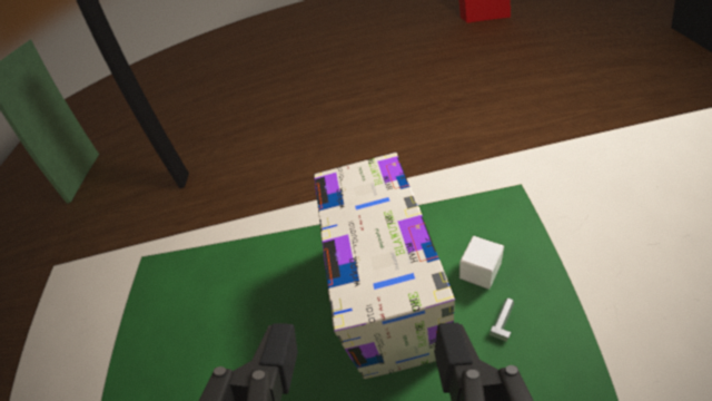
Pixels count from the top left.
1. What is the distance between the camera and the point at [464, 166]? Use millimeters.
438 mm, roughly.
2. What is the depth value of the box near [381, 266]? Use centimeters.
Somewhere near 24 cm.
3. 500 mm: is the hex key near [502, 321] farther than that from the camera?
no
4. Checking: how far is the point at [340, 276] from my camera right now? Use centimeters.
24 cm.
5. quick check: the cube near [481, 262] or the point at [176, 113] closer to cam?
The cube near [481, 262] is closest.
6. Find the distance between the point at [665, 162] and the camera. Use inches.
Looks like 14 in.
